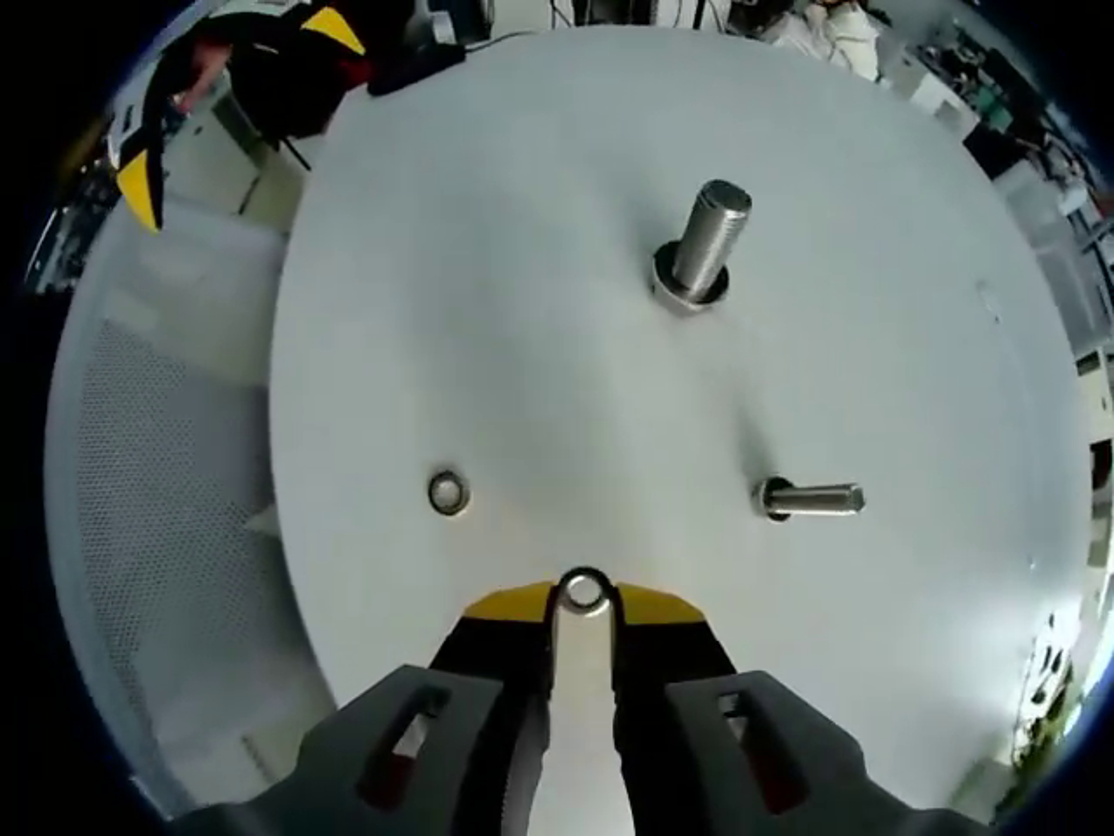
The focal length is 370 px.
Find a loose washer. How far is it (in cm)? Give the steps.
Pixel: (448, 493)
Endpoints: (438, 474), (458, 513)
Apparent span = sqrt((458 - 438)^2 + (513 - 474)^2) = 44 px
Actual span ≈ 1.8 cm
Distance from the camera = focal length * actual span / apparent span = 370 * 1.8 / 44 = 15.1 cm
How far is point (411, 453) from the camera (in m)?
0.148
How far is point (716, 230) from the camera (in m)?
0.102
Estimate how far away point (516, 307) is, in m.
0.158
